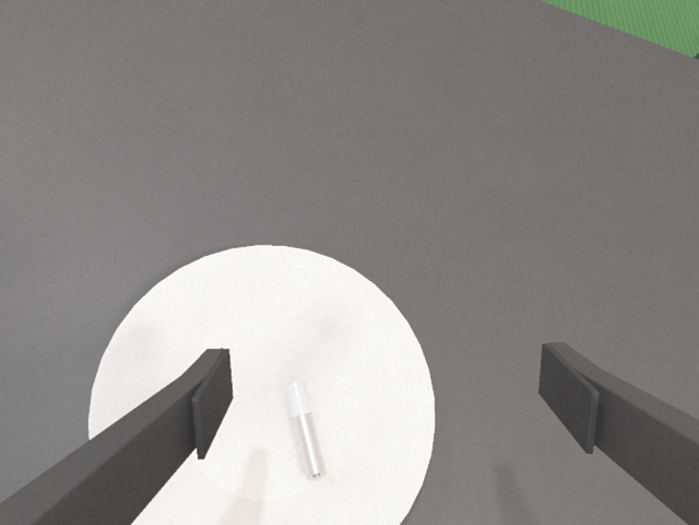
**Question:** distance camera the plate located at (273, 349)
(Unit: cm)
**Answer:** 25.4 centimeters.

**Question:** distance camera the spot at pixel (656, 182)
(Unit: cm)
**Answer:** 41.0 centimeters.

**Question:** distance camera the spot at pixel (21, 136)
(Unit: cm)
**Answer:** 27.8 centimeters.

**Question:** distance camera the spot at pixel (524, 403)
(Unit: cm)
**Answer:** 28.1 centimeters.

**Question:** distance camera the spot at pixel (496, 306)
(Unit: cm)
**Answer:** 30.8 centimeters.

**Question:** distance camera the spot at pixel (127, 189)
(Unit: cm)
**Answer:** 27.9 centimeters.

